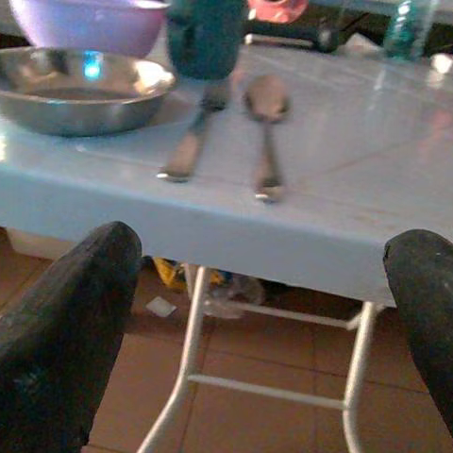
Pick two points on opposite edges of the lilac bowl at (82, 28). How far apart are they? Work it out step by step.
Physical size ~ 12.0 cm
Opposite edges: (22, 28), (159, 28)
Size in pixels = 159 - 22 = 137 px
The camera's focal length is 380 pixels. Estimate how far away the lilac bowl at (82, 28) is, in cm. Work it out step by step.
Depth = focal length * physical size / size in pixels = 380 * 12.0 / 137 = 33.3 cm
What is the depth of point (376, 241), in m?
0.176
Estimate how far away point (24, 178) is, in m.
0.191
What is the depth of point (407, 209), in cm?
20.2
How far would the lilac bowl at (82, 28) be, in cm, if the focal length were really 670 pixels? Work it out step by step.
Depth = focal length * physical size / size in pixels = 670 * 12.0 / 137 = 58.7 cm
